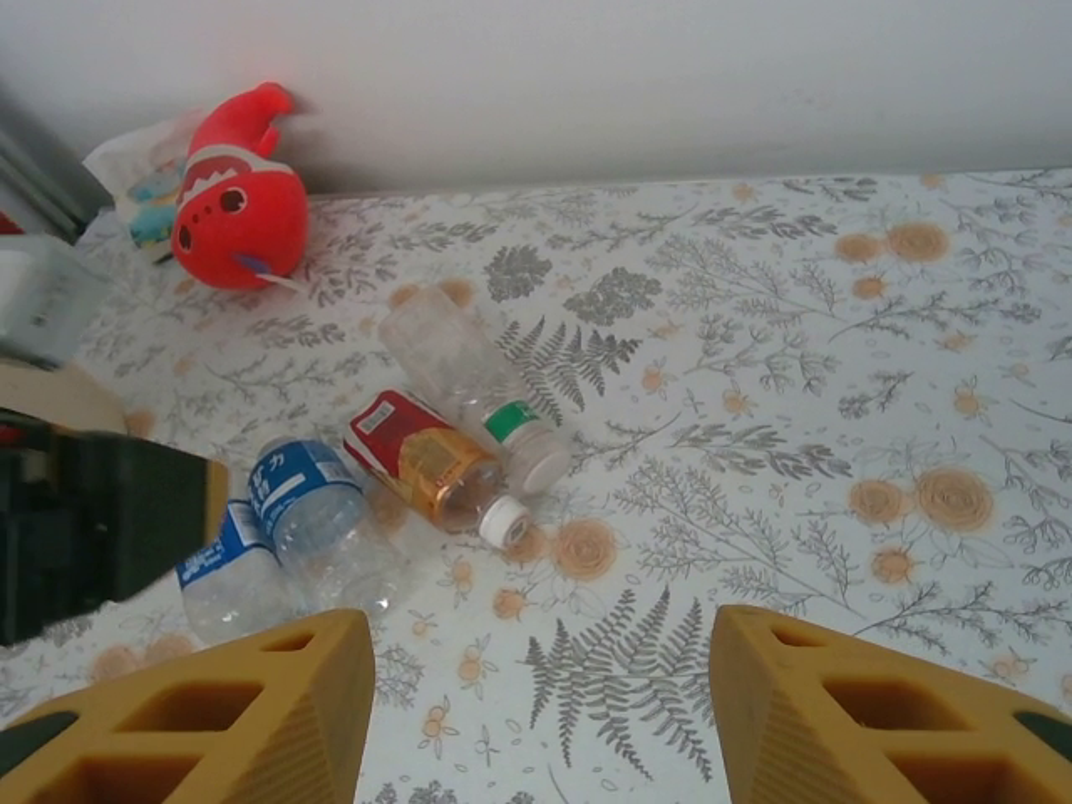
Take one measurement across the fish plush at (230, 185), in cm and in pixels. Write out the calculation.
True size ~ 10.1 cm
Edge pixels: (183, 185), (302, 185)
Size in the image = 302 - 183 = 119 px
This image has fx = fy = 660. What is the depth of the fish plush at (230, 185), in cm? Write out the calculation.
Distance = focal length * true size / size in the image = 660 * 10.1 / 119 = 56.0 cm
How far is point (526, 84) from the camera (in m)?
0.58
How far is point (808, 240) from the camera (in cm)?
50.0
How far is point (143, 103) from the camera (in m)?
0.69
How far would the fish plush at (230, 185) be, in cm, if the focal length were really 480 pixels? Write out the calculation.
Distance = focal length * true size / size in the image = 480 * 10.1 / 119 = 40.7 cm
